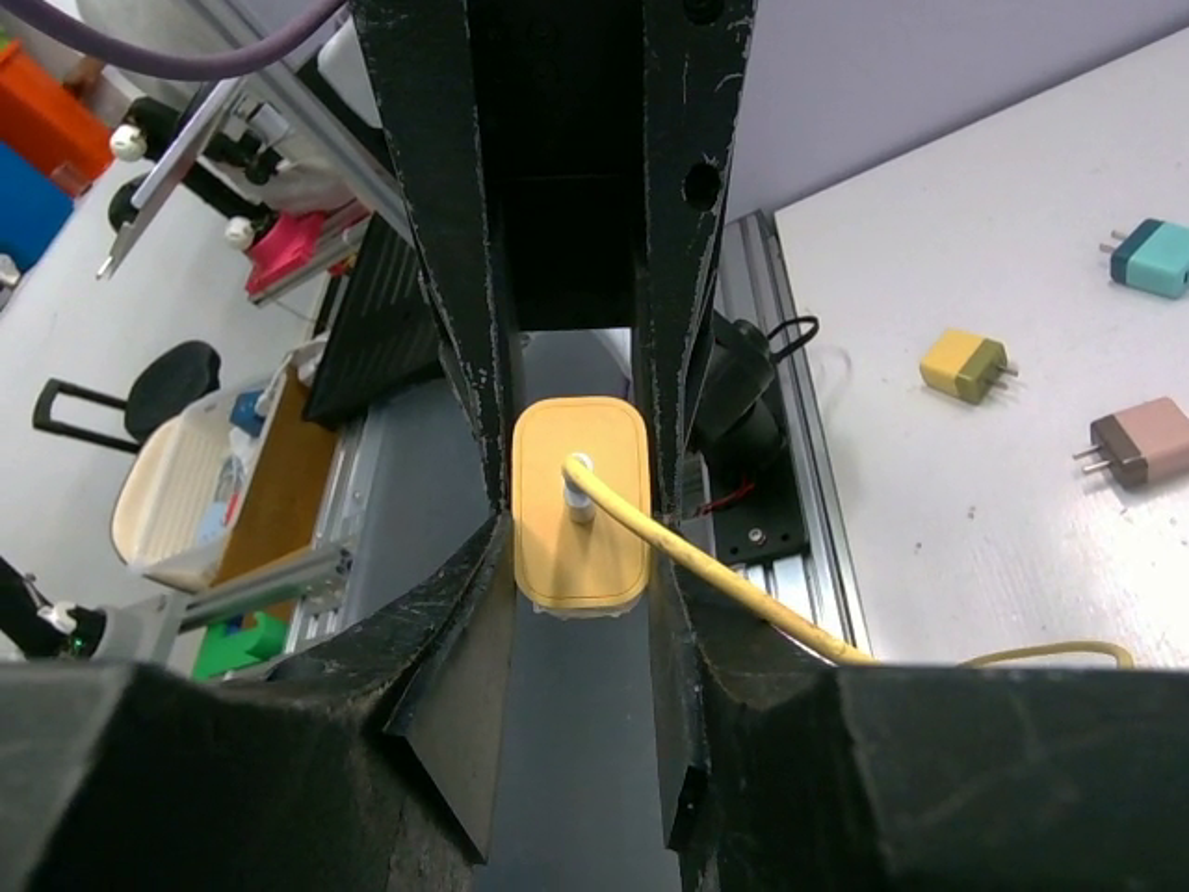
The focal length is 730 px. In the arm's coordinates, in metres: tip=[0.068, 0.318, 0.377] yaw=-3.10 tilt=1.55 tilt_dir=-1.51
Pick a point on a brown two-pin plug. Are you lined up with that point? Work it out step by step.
Brown two-pin plug: pixel (1141, 441)
Spot straight below the gripper: (945, 836)
Offset right in the picture ≈ 0.167 m
Offset up in the picture ≈ 0.192 m
Picture right, in the arm's axes = (cos(yaw), sin(yaw)) = (cos(-3.10), sin(-3.10)) = (-0.999, -0.042)
Picture up, in the arm's axes = (-sin(yaw), cos(yaw)) = (0.042, -0.999)
Move = offset right × picture right + offset up × picture up = 0.167 × (-0.999, -0.042) + 0.192 × (0.042, -0.999) = (-0.159, -0.199) m
Target = tip + move = (0.068, 0.318) + (-0.159, -0.199) = (-0.091, 0.119) m
Distance to move = √((-0.159)² + (-0.199)²) = 0.255 m
Lined up (within 0.02 m)? 0.255 ≥ 0.02, so no
